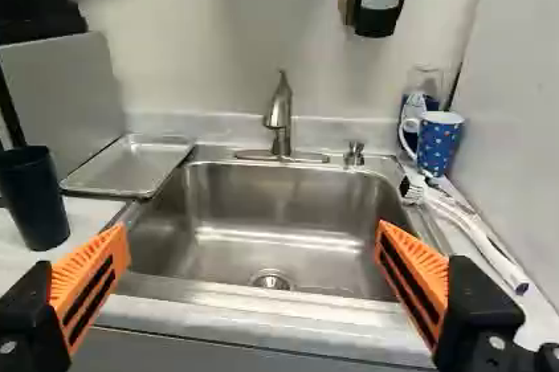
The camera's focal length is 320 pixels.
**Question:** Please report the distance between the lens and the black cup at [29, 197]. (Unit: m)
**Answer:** 0.500 m

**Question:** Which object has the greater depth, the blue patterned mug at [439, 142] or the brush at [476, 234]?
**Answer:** The blue patterned mug

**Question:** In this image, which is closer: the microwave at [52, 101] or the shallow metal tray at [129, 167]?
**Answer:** The microwave

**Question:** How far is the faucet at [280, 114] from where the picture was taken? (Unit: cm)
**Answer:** 80.1 cm

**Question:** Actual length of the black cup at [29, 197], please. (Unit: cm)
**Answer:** 17.7 cm

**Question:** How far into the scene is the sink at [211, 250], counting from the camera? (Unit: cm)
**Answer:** 84.3 cm

